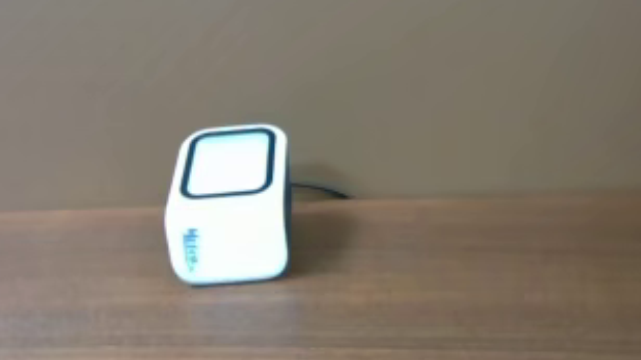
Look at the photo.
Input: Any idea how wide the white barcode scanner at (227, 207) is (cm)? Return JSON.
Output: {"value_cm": 9.2}
